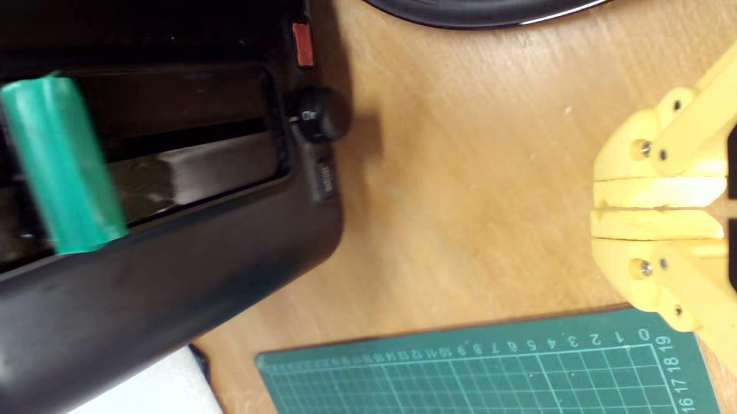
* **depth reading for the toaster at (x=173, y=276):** 22.4cm
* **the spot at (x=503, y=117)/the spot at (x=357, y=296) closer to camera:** the spot at (x=503, y=117)
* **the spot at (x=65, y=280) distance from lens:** 18.3cm
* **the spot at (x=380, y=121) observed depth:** 33.6cm
